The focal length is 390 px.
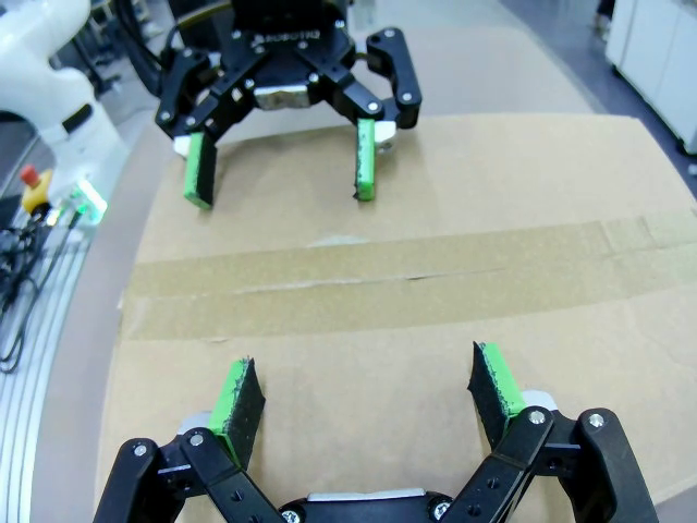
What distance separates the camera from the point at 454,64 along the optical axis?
0.49 metres

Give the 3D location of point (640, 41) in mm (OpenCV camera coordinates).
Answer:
(1699, -1324, 1574)

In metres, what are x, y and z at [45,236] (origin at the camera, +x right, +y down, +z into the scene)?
(-0.544, -0.059, 0.565)

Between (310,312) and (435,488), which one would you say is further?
(310,312)

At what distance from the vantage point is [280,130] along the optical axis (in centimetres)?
43.0

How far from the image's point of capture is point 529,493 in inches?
4.62

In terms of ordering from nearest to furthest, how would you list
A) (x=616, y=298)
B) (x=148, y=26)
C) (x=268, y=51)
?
(x=616, y=298), (x=268, y=51), (x=148, y=26)

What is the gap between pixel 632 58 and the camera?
1.73 metres

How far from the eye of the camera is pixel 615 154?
0.715ft

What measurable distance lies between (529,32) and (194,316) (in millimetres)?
3111

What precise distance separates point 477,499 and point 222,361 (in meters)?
0.13

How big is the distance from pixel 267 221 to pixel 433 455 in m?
0.14

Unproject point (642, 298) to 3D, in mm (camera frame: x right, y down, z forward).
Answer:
(147, 14, 161)

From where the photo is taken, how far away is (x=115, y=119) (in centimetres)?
222.8

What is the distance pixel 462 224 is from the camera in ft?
0.65

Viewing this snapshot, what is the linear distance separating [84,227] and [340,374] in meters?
0.61

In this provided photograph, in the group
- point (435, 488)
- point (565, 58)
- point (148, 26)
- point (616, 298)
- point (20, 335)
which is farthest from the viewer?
point (148, 26)

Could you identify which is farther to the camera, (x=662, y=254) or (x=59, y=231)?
(x=59, y=231)

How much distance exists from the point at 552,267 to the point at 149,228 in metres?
0.23

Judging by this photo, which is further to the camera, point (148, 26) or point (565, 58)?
point (148, 26)

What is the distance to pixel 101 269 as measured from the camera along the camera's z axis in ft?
1.15

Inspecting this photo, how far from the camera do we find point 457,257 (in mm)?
188

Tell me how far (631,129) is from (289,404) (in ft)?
0.97
